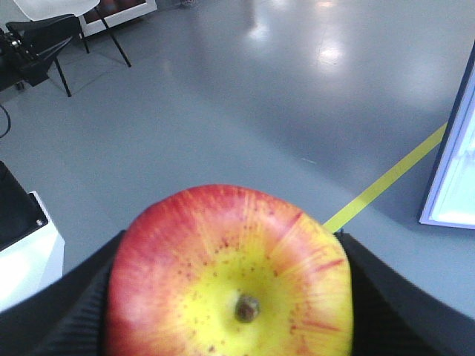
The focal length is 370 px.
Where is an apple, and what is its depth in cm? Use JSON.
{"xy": [225, 271], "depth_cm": 9.2}
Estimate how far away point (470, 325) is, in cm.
7.8
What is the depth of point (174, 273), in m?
0.089
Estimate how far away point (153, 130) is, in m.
2.017
